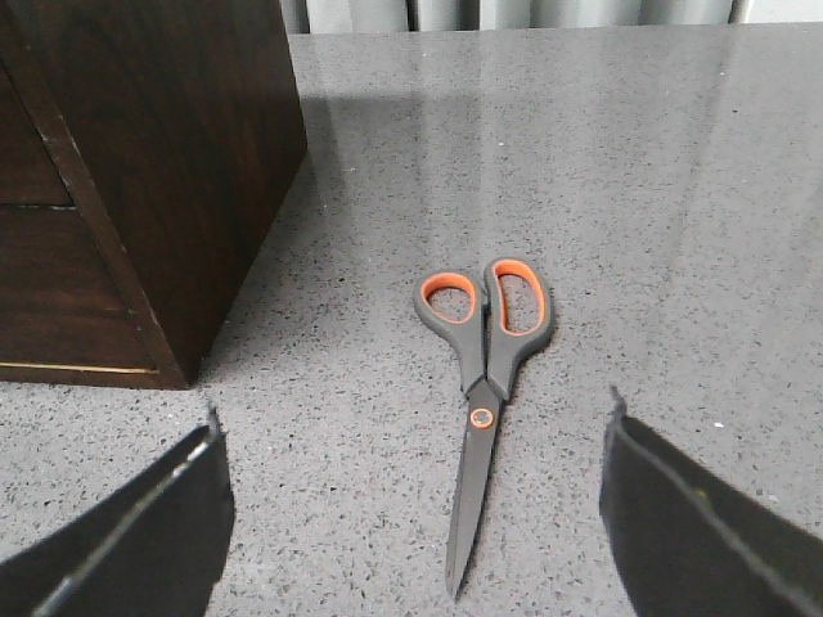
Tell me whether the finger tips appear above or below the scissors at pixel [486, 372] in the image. Below
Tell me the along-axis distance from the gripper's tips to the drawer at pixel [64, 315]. Around 0.178 metres
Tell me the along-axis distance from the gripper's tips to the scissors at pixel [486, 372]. Around 0.184 metres
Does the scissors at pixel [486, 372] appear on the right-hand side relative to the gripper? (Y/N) Y
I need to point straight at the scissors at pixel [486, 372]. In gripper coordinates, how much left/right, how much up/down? 0.038 metres to the right, 0.077 metres down
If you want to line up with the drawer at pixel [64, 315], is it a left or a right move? Left
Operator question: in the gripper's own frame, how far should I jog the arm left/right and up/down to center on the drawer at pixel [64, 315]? 0.162 metres to the left, 0.042 metres down
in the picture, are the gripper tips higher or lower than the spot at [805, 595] Higher
